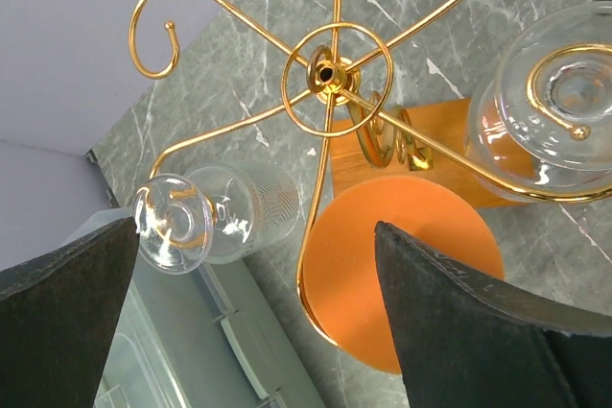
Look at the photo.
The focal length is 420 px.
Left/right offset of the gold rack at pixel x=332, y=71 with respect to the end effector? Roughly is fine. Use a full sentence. For the fingers to line up with the gold rack, the hand should shift 0.03 metres right.
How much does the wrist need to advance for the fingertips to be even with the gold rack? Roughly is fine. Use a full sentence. Only counting the approach direction, the gold rack is forward of the fingertip plane by 0.08 metres.
